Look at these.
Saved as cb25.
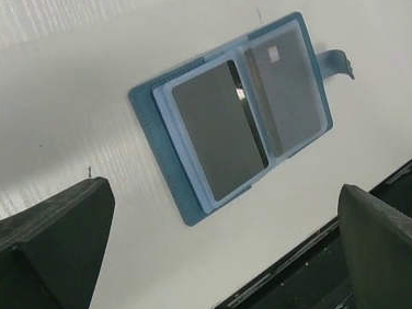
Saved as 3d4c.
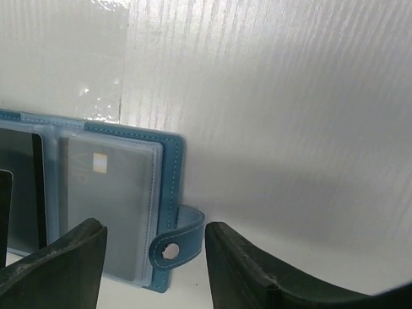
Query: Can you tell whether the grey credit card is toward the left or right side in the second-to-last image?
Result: right
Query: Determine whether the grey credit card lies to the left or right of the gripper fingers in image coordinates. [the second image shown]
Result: left
